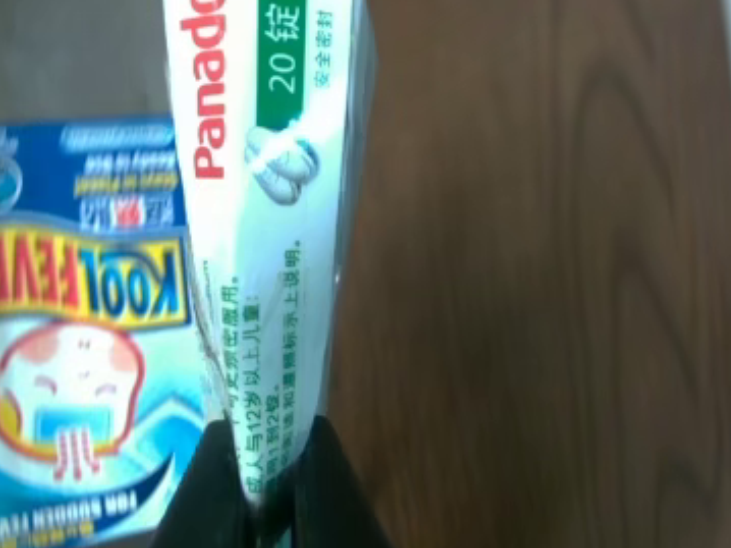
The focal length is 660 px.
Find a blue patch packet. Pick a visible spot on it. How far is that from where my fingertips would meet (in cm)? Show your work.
Where the fingertips would meet: pixel (269, 472), depth ≈ 9.5 cm
Blue patch packet: pixel (66, 355), depth ≈ 26.7 cm
Forward = object depth - fingertip depth = 26.7 - 9.5 = 17.2 cm
Right of the fingertips ≈ -8.3 cm
Down from the fingertips ≈ 1.6 cm
Straight-line distance = √(forward² + right² + down²) = √(17.2² + (-8.3)² + 1.6²) = 19.2 cm
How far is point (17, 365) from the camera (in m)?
0.262
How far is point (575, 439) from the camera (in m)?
0.378
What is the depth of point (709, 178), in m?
0.408
